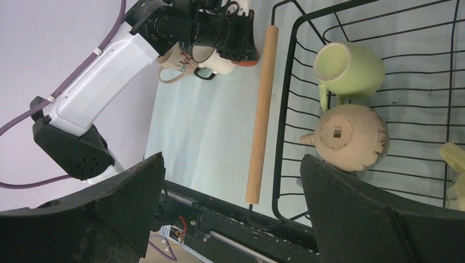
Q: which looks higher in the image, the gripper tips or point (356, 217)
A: the gripper tips
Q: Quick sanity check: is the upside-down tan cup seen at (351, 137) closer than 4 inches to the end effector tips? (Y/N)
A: N
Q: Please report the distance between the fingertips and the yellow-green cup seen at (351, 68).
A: 10.2 inches
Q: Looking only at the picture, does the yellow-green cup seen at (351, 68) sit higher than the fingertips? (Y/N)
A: Y
